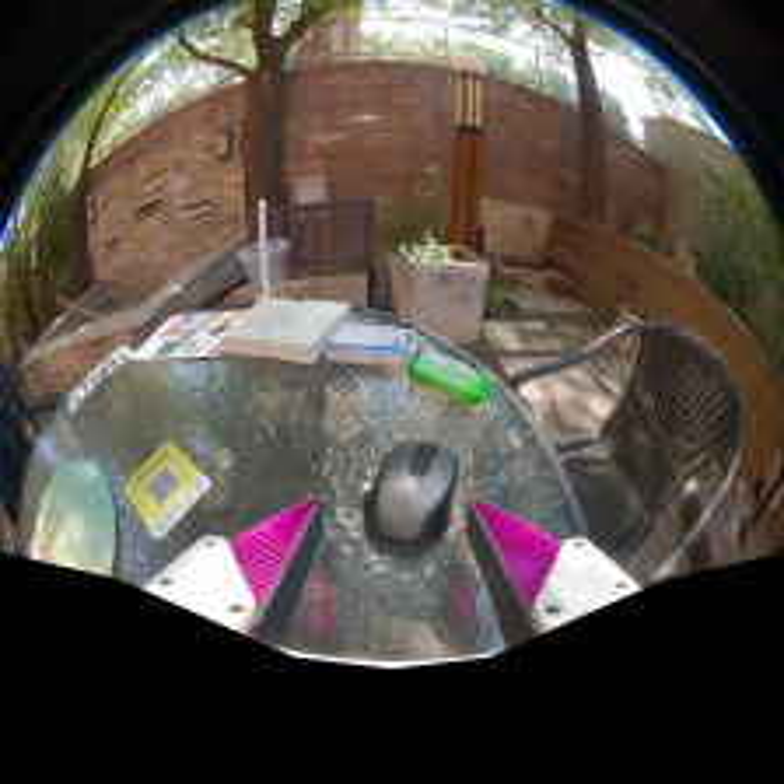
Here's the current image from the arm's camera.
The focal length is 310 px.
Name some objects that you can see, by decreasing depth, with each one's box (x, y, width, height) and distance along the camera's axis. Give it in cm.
- white planter: [399, 245, 91, 98], 159.2 cm
- brown wooden bench: [266, 200, 108, 80], 100.5 cm
- clear plastic cup: [238, 238, 49, 63], 44.1 cm
- white book: [262, 301, 88, 63], 37.2 cm
- white book: [220, 301, 78, 56], 37.0 cm
- white book: [326, 322, 84, 42], 36.6 cm
- green plastic package: [410, 350, 84, 56], 33.1 cm
- yellow QR code card: [126, 441, 84, 98], 22.2 cm
- gray computer mouse: [364, 441, 94, 115], 19.0 cm

